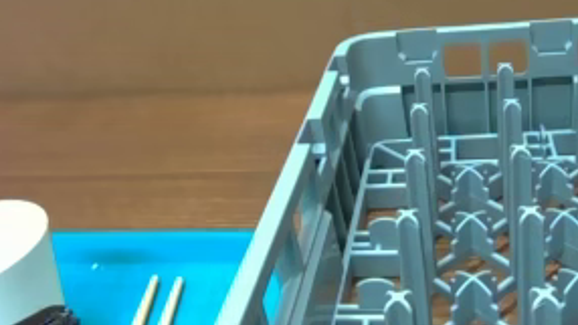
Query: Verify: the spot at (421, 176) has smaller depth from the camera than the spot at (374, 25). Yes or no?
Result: yes
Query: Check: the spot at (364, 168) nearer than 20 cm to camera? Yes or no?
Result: no
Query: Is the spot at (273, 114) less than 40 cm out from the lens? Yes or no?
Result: no
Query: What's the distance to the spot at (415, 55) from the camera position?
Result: It's about 46.4 cm away.
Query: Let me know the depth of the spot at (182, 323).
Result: It's roughly 39.2 cm from the lens.
